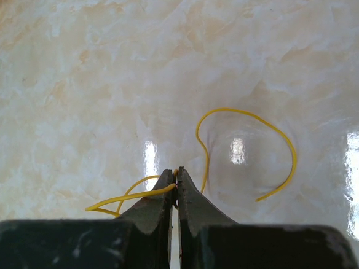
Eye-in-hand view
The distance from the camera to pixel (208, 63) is 19.7 centimeters.
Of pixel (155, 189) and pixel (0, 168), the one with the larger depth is pixel (0, 168).
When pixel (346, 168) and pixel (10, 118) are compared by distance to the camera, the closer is pixel (346, 168).
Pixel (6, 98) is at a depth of 30.1 centimeters.
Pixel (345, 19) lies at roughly 16.0 centimeters from the camera.
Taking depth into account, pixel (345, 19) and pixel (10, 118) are 35.2 centimeters apart.
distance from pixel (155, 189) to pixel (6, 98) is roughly 29.2 centimeters
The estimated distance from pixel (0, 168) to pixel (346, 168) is 36.4 centimeters.
